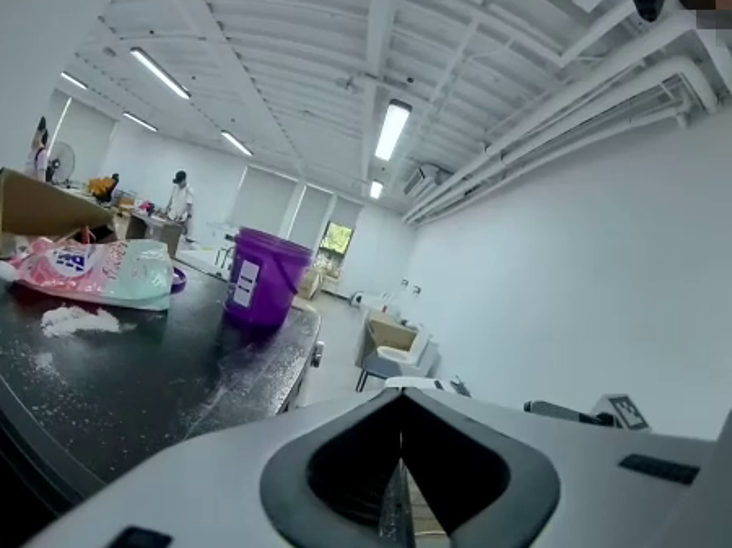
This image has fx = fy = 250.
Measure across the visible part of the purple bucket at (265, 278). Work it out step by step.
Actual size ≈ 12.6 cm
Edge pixels: (231, 272), (294, 296)
Size in pixels = √((294 − 231)² + (296 − 272)²) = 67 px
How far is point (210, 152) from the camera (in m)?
3.804
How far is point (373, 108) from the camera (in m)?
2.116
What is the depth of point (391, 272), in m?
4.618
